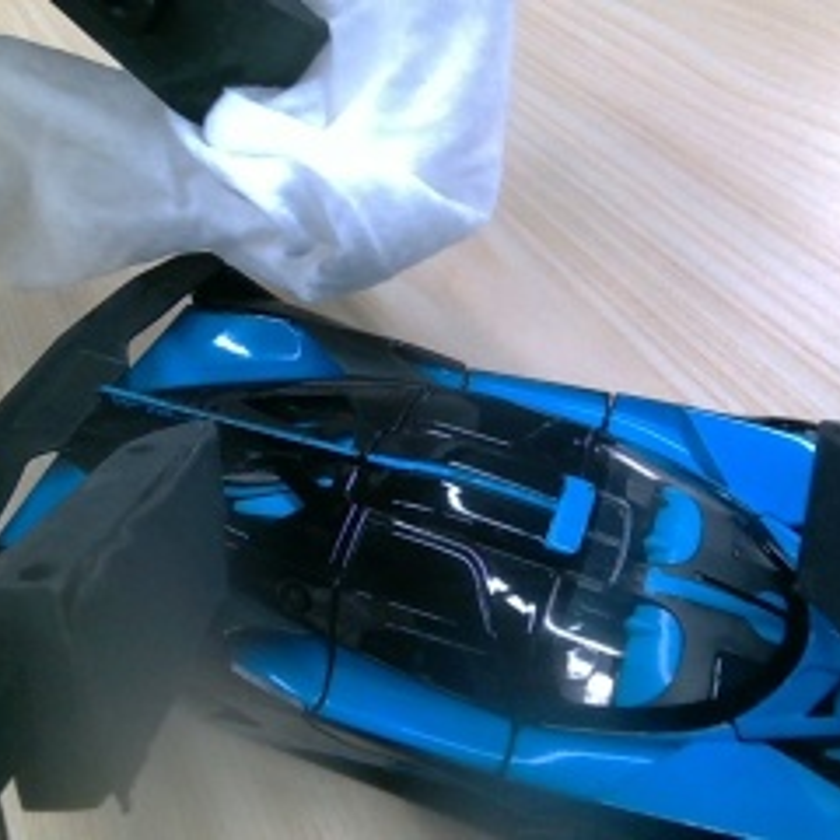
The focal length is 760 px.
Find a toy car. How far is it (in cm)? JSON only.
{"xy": [516, 621], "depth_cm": 8.4}
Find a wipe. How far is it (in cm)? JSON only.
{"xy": [12, 155], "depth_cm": 12.3}
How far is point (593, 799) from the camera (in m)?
0.087
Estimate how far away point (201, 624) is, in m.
0.077
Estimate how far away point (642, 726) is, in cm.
8.9
